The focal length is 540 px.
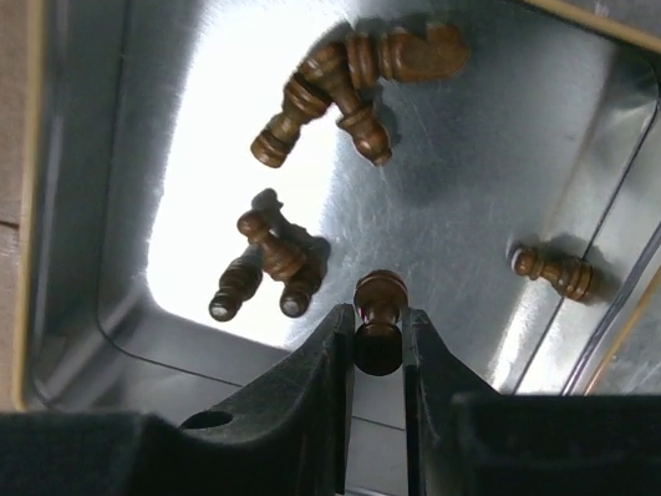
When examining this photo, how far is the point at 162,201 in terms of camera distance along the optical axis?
8.51 inches

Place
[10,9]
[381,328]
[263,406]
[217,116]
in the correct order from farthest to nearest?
[217,116]
[10,9]
[381,328]
[263,406]

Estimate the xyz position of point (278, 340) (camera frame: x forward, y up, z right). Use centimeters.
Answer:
(23.7, -4.0, -2.2)

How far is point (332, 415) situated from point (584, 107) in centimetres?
14.7

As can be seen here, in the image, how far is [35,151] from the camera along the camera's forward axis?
156 millimetres

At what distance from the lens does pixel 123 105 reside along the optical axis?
0.20m

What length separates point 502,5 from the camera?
0.17 metres

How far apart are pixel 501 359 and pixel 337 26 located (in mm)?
149

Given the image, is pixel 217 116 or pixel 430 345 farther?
pixel 217 116

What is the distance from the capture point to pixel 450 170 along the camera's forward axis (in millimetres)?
197

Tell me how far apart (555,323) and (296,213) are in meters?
0.12

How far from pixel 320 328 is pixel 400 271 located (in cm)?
9.5

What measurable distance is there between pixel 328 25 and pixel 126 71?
72mm

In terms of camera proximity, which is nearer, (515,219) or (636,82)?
(636,82)

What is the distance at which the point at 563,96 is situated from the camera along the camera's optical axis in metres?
0.18

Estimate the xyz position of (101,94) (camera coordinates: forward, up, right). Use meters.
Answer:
(0.194, 0.052, -0.077)

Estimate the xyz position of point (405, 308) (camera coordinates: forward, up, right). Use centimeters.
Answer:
(15.3, -1.7, 2.1)

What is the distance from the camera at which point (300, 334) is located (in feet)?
0.77

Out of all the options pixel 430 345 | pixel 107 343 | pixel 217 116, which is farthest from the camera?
pixel 107 343

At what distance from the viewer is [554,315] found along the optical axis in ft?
0.70

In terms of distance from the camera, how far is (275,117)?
194 mm

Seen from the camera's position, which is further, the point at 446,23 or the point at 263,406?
the point at 446,23

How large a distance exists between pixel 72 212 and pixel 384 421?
155 mm
